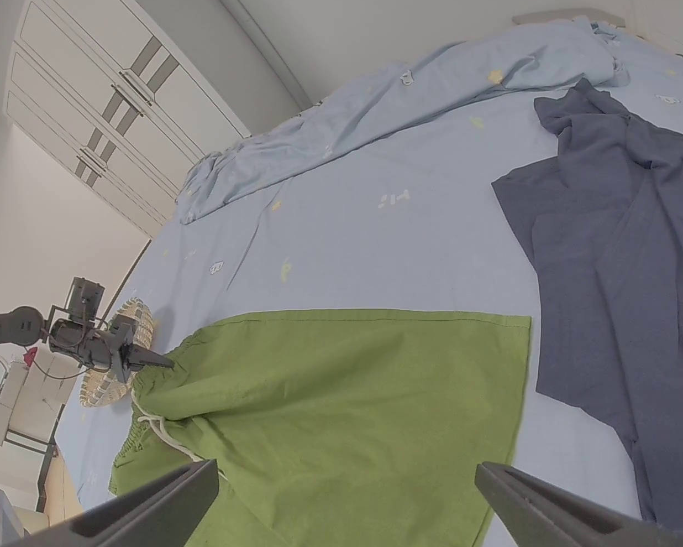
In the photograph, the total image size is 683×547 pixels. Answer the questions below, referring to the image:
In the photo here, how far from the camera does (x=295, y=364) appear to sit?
27.4 centimetres

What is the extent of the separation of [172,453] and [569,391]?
460 millimetres

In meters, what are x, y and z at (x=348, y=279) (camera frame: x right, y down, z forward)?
(0.009, 0.007, 0.367)

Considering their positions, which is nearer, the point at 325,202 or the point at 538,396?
the point at 538,396

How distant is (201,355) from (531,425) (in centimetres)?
43.0

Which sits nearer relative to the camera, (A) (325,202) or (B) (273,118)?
(A) (325,202)

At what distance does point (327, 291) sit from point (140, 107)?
156.5cm

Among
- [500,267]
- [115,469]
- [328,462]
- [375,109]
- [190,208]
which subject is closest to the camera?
[328,462]

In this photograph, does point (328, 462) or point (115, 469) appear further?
point (115, 469)

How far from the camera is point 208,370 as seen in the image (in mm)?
369

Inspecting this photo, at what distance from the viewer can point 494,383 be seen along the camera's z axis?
19.4 cm

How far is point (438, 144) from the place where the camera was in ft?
1.558

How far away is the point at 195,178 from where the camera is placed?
1110mm

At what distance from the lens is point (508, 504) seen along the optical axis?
5.8 centimetres

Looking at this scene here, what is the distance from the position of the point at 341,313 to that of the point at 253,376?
4.79 inches

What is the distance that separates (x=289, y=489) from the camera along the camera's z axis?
0.216 metres

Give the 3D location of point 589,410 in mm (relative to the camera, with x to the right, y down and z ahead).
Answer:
(180, 89, 149)

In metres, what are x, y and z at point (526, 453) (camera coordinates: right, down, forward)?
(0.136, 0.123, 0.157)

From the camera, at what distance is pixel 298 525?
0.187m

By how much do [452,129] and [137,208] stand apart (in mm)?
2165

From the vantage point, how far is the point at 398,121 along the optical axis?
0.570 m

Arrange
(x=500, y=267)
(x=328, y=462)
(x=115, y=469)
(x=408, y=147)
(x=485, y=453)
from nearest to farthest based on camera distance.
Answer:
(x=485, y=453) < (x=328, y=462) < (x=500, y=267) < (x=115, y=469) < (x=408, y=147)

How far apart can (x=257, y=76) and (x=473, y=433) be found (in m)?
1.704
